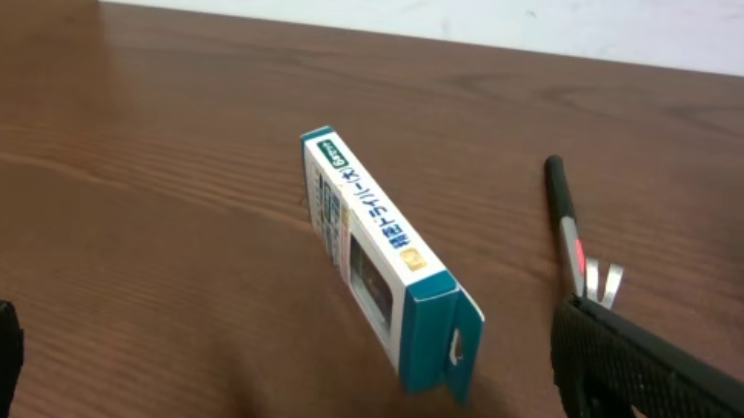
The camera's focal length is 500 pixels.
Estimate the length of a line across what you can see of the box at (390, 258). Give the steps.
Actual span: about 15.8 cm
Edge pixels: (318, 130), (467, 393)
Span in pixels = sqrt((467 - 318)^2 + (393 - 130)^2) = 302 px
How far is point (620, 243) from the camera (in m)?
0.331
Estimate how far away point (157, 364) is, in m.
0.264
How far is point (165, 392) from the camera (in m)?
0.251
